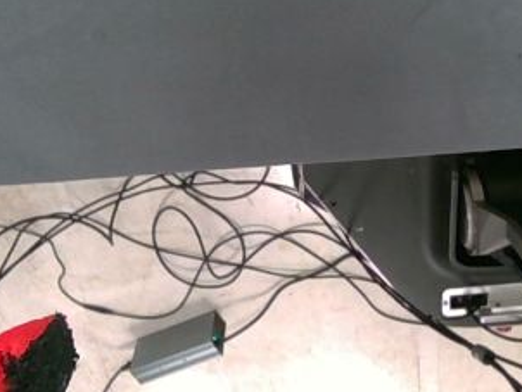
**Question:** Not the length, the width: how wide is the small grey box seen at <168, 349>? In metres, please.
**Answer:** 0.10 m

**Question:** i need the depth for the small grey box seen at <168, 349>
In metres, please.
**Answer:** 1.45 m

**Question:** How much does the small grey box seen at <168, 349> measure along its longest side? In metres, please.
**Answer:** 0.21 m

